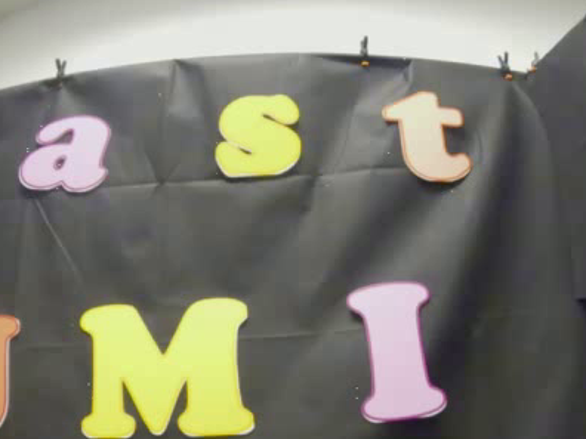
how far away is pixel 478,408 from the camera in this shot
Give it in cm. 82.8
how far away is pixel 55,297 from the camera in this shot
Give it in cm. 90.8
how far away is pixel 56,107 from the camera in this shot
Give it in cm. 109.1
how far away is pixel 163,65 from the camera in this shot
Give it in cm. 116.8
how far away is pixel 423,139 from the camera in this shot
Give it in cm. 111.3
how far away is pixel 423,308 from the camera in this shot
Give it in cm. 91.9
